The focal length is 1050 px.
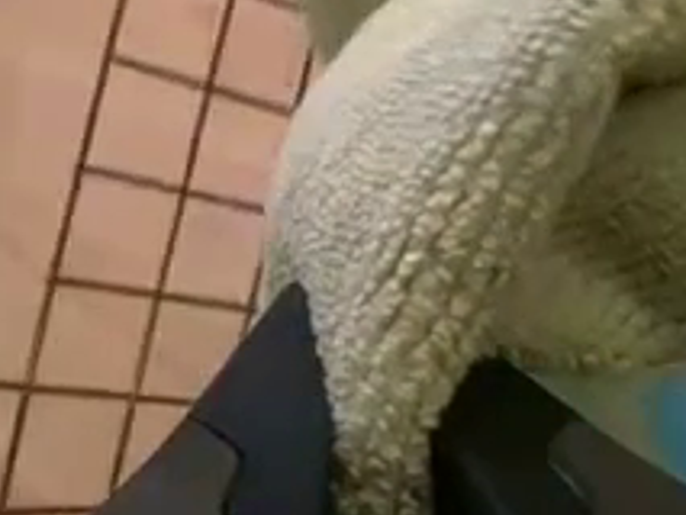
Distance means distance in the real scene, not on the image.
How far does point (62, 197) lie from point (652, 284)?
0.296 m

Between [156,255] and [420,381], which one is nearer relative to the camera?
[420,381]

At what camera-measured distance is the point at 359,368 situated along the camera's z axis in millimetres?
80

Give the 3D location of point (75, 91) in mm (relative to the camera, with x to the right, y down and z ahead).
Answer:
(-99, -61, 374)

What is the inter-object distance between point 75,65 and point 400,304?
321 millimetres

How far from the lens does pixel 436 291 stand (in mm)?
81

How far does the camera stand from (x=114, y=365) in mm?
342

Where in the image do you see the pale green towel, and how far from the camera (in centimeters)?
(375, 416), 7.9 centimeters

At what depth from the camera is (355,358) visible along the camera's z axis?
81 mm

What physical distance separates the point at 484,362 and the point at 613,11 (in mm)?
30

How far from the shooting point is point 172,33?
0.345m

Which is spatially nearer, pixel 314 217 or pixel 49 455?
pixel 314 217

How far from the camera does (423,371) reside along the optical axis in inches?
3.21

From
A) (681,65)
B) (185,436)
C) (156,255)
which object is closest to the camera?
(185,436)

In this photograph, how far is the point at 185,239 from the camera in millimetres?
329

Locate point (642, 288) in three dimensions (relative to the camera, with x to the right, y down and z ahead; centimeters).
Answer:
(2.9, 0.3, 10.5)

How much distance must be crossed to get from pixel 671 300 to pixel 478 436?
0.125 ft

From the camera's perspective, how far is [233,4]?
32.8cm
